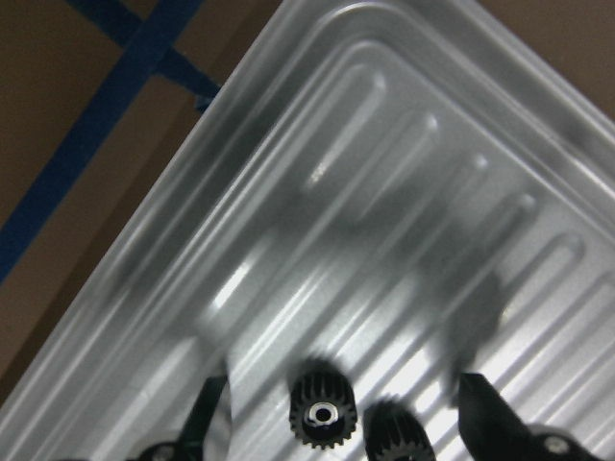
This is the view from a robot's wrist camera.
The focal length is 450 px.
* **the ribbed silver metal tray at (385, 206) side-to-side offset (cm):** 1.2 right
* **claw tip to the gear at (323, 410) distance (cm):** 1.9
